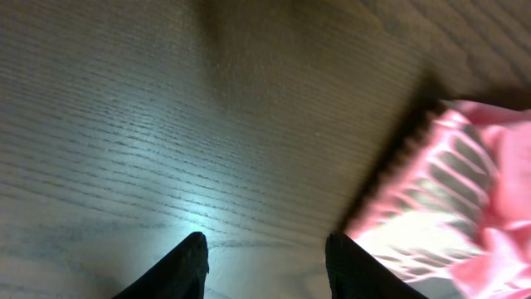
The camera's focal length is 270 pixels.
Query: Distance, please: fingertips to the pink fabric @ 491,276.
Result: About 242 mm
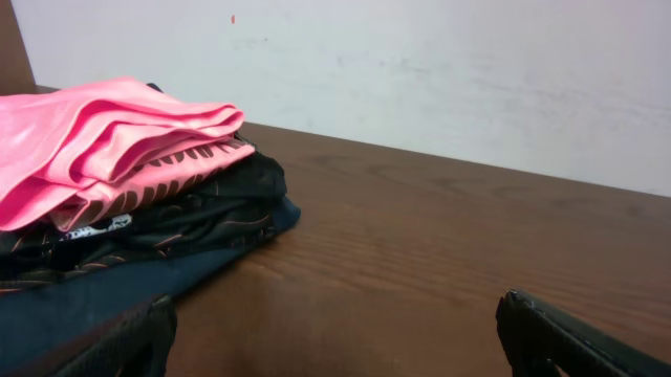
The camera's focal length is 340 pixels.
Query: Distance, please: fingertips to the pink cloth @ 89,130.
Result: About 194 mm
